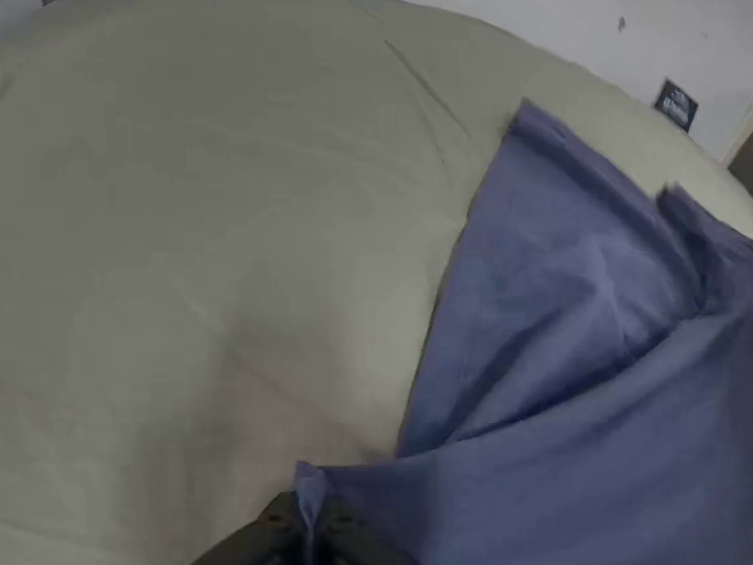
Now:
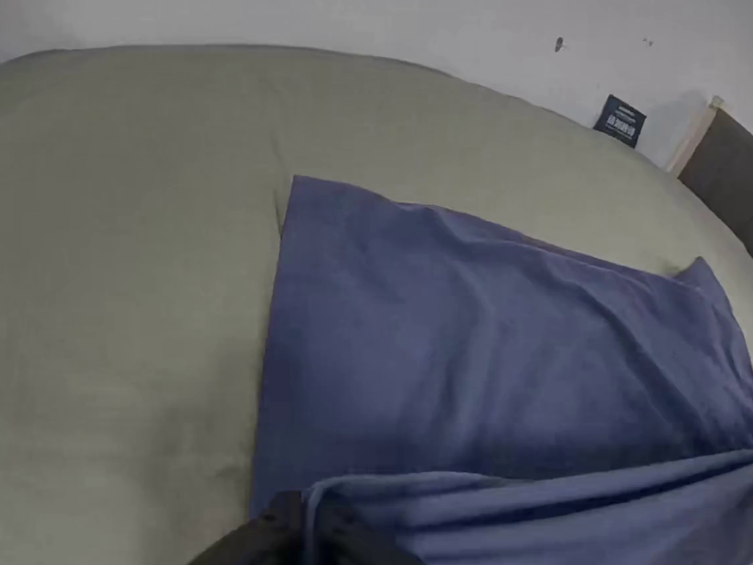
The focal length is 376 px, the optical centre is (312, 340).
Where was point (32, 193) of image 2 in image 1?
[166, 53]
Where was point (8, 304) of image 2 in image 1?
[160, 110]
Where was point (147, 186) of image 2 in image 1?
[285, 55]
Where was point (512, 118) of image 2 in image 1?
[578, 78]
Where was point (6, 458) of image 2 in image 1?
[162, 204]
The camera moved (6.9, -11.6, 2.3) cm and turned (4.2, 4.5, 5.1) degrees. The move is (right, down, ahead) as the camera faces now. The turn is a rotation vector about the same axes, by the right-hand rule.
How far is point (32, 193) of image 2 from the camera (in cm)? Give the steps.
In image 1: (166, 53)
Lens distortion: too large to triangulate
Depth by eye ≈ 27.6 cm
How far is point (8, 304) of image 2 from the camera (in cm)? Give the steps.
In image 1: (160, 110)
Lens distortion: too large to triangulate
Depth by eye ≈ 20.8 cm
